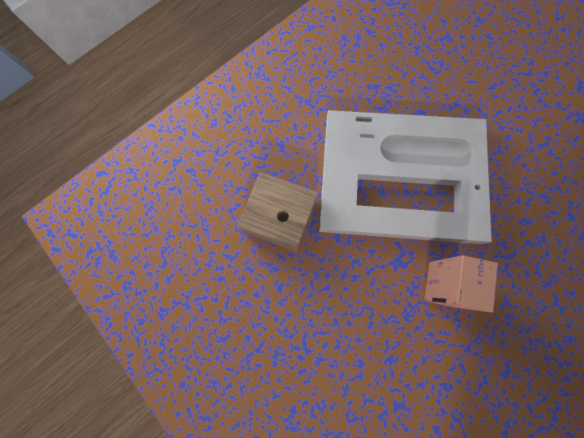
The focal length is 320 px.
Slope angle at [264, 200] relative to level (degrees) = 0
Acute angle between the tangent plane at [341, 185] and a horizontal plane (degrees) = 0
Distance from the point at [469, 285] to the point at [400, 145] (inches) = 8
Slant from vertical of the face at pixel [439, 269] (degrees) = 0
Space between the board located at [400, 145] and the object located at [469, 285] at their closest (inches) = 1
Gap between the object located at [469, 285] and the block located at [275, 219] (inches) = 6
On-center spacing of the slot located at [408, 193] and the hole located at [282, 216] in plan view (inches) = 6
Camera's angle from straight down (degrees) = 12
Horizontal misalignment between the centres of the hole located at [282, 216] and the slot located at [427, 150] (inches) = 8
